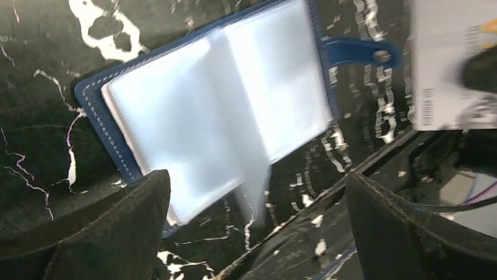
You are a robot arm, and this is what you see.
1. my fingertips and the white credit card at (478, 35): how far apart?
0.107 m
